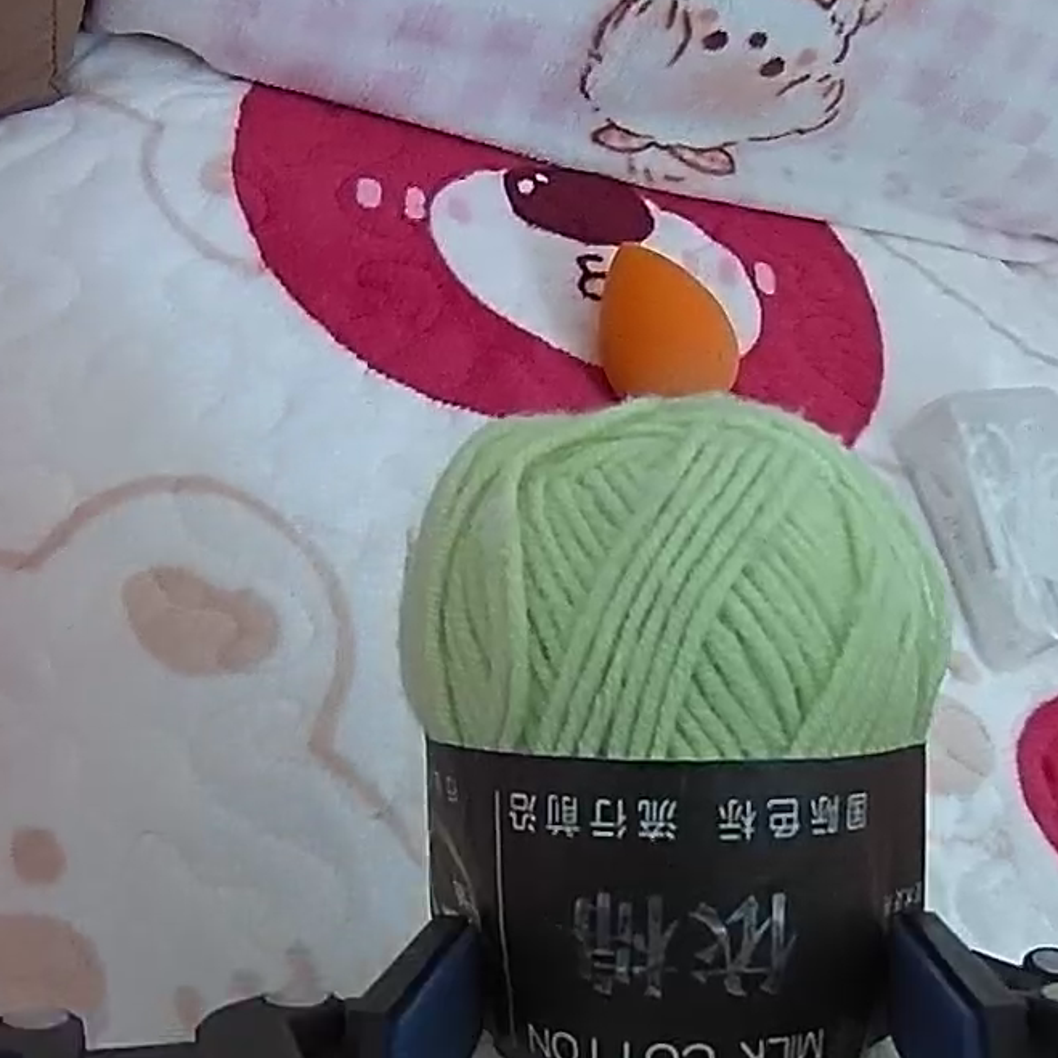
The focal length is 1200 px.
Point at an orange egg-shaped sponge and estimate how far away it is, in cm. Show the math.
Pixel: (668, 344)
Endpoints: (601, 320), (728, 320)
Apparent span = 728 - 601 = 127 px
Physical span ≈ 3.6 cm
Distance = focal length * physical span / apparent span = 1200 * 3.6 / 127 = 34.0 cm
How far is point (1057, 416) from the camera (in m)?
0.396
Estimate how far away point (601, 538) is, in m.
0.139
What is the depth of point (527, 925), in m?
0.135
